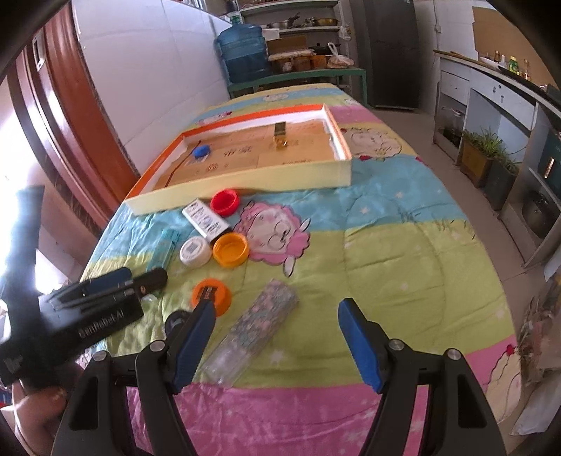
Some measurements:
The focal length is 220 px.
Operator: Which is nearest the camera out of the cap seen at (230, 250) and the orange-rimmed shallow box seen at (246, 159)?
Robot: the cap
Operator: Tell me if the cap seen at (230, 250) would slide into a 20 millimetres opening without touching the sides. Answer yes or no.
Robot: no
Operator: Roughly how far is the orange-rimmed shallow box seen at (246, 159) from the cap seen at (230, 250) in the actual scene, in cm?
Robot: 16.3 centimetres
